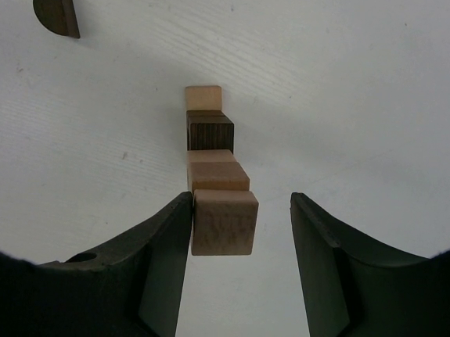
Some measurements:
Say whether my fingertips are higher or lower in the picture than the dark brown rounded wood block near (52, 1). lower
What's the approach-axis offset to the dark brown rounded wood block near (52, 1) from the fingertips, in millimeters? 127 mm
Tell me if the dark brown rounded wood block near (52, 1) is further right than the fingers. nope
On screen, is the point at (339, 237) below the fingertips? yep
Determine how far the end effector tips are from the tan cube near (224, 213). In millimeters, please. 15 mm
